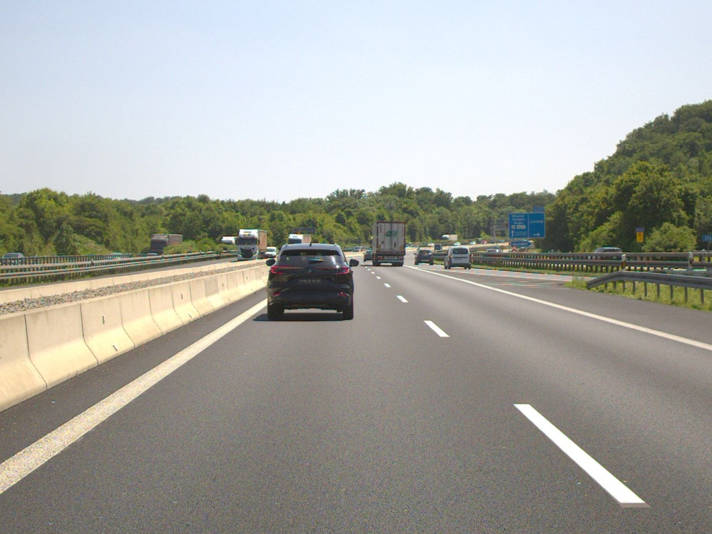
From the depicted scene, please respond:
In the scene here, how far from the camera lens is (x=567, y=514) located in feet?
29.8

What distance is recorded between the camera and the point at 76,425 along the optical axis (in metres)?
13.6

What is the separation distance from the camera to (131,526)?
872 cm

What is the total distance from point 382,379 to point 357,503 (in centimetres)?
863

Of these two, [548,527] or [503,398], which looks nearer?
[548,527]

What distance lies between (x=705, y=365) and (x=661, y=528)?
12.0m

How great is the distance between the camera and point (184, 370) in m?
19.3

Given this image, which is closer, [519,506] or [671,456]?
[519,506]

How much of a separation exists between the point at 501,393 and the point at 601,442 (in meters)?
4.17

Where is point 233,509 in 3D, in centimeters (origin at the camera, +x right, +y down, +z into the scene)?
(-71, 140, 936)

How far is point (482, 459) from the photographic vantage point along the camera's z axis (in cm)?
1146

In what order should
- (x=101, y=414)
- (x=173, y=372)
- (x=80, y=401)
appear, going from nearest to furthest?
1. (x=101, y=414)
2. (x=80, y=401)
3. (x=173, y=372)

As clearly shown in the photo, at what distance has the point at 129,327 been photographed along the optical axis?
22.9 meters

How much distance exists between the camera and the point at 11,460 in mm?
11340

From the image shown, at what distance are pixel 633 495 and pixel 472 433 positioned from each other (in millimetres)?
3320

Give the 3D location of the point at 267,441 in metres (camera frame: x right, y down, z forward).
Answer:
(-0.69, 1.35, 12.47)

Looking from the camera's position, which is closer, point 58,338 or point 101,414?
point 101,414

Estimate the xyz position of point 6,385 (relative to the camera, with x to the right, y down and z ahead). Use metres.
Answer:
(-3.19, 1.08, 14.71)

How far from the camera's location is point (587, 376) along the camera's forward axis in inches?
739

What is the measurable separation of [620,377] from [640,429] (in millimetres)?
5582

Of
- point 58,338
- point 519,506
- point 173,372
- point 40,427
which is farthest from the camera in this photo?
point 173,372

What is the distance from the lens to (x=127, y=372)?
19186 millimetres

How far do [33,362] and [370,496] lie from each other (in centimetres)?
732
